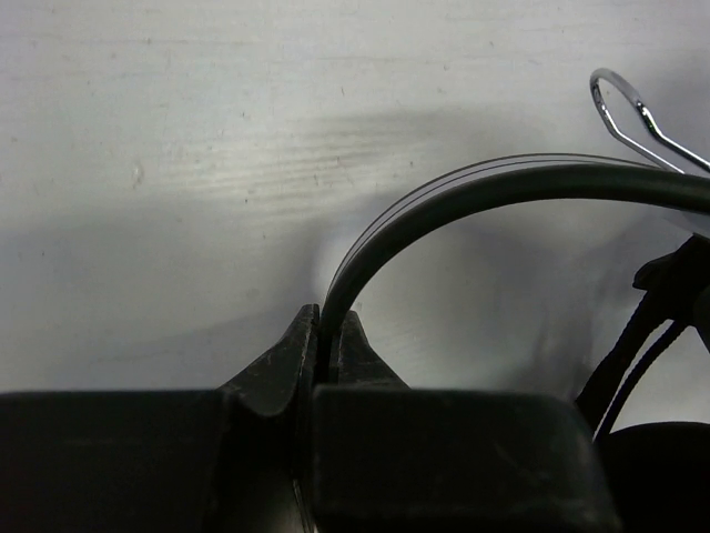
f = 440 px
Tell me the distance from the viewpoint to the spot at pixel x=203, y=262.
The spot at pixel x=203, y=262 has a depth from the camera of 14.7 centimeters.
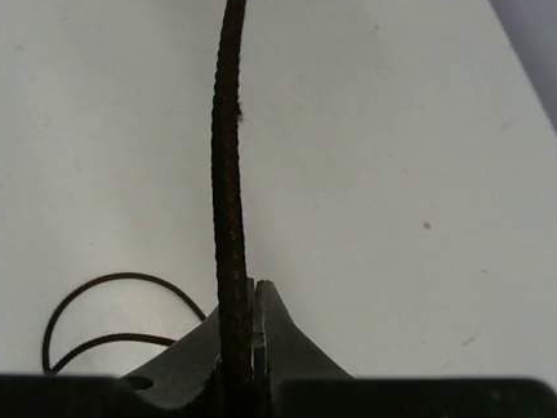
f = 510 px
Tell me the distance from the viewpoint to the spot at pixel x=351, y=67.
The spot at pixel x=351, y=67 has a depth from the camera of 48.9 centimeters.
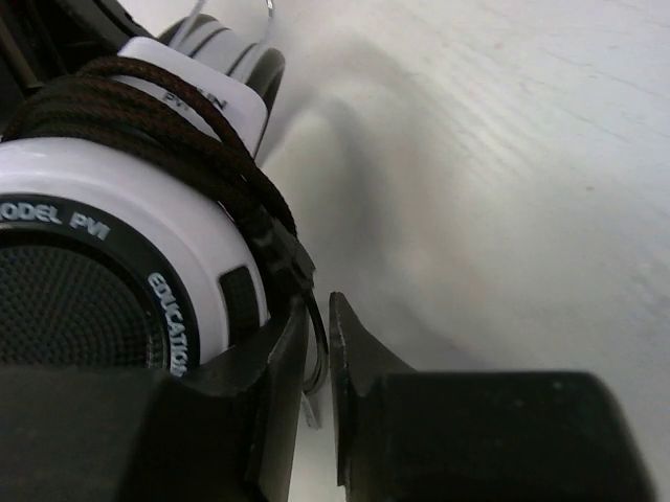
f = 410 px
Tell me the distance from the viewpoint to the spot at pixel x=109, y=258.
The spot at pixel x=109, y=258 has a depth from the camera of 9.4 centimeters.
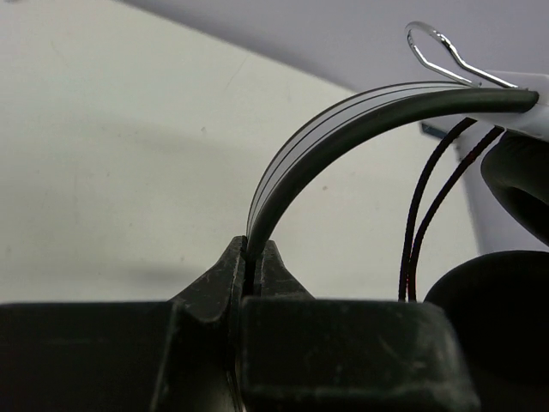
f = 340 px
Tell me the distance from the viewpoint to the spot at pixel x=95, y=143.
The spot at pixel x=95, y=143 has a depth from the camera of 38.5 centimeters.
